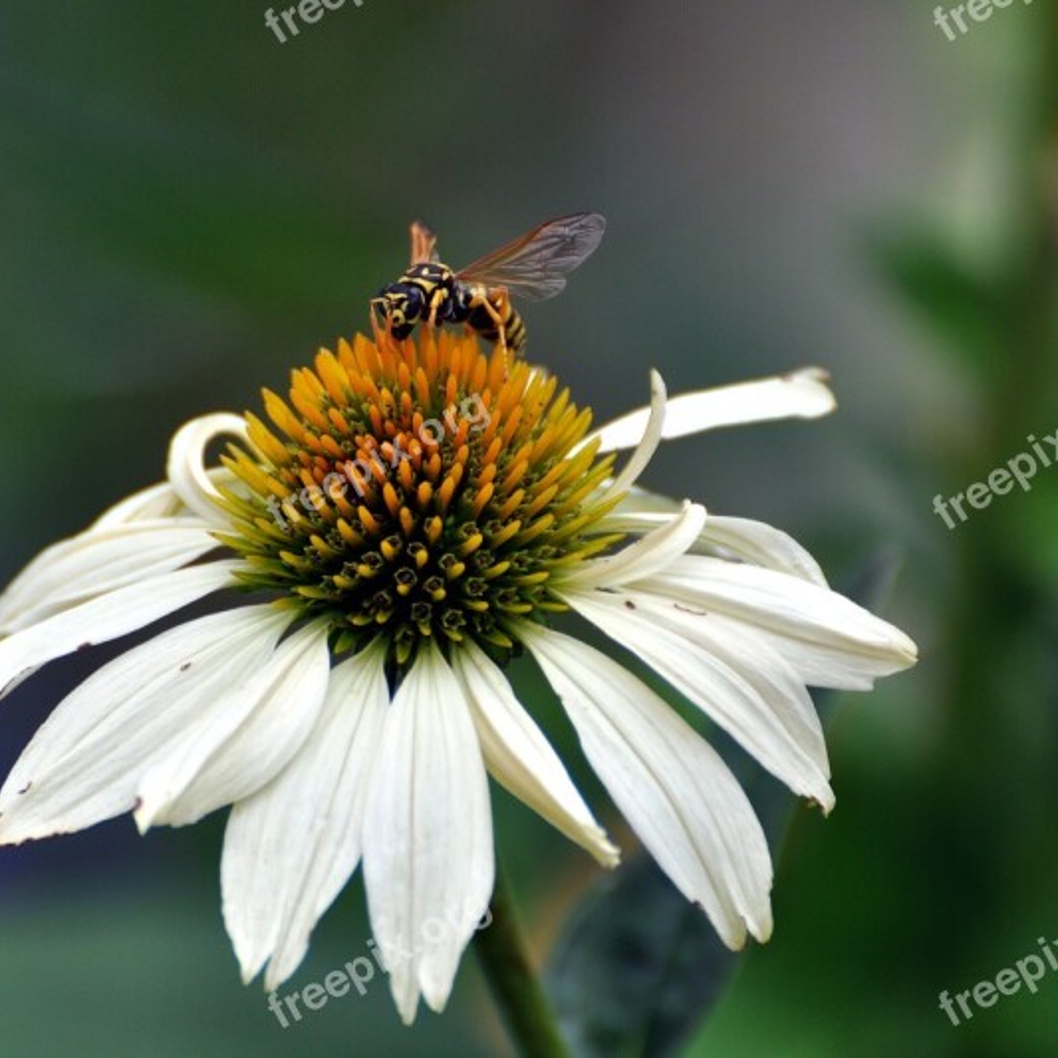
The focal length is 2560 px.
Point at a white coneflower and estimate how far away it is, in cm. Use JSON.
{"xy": [421, 650], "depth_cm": 20.3}
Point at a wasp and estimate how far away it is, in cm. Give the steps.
Position in the image: (487, 280)
Edge pixels: (374, 318), (598, 245)
Apparent size = sqrt((598 - 374)^2 + (318 - 245)^2) = 236 px
True size: about 2.1 cm
Distance = focal length * true size / apparent size = 2560 * 2.1 / 236 = 22.8 cm
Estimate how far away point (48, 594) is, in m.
0.214
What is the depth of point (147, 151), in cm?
33.2
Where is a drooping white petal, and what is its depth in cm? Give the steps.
Position in the image: (425, 836)
Edge pixels: (409, 1023), (429, 646)
Apparent size = sqrt((429 - 409)^2 + (1023 - 646)^2) = 378 px
True size: about 2.6 cm
Distance = focal length * true size / apparent size = 2560 * 2.6 / 378 = 17.6 cm
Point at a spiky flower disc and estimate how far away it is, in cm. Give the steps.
Position in the image: (419, 493)
Edge pixels: (225, 501), (602, 481)
Apparent size = sqrt((602 - 225)^2 + (501 - 481)^2) = 378 px
True size: about 3.2 cm
Distance = focal length * true size / apparent size = 2560 * 3.2 / 378 = 21.7 cm
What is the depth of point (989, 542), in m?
0.294
